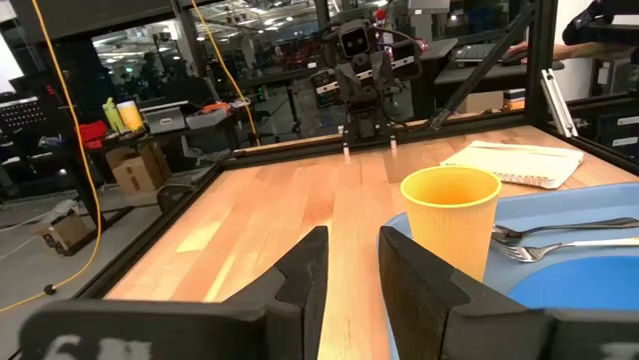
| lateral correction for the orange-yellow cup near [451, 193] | right |
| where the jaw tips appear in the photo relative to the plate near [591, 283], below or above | above |
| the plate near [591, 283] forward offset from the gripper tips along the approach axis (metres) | 0.14 |
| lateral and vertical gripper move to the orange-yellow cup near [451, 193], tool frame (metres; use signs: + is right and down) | (0.12, 0.06) |
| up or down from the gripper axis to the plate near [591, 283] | down |
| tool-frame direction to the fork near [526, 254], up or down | down |
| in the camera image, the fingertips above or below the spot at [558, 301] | above |
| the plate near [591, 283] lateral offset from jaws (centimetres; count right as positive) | 23 |
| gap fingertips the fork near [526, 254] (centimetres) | 33 |
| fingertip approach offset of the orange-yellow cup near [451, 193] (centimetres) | 21 |
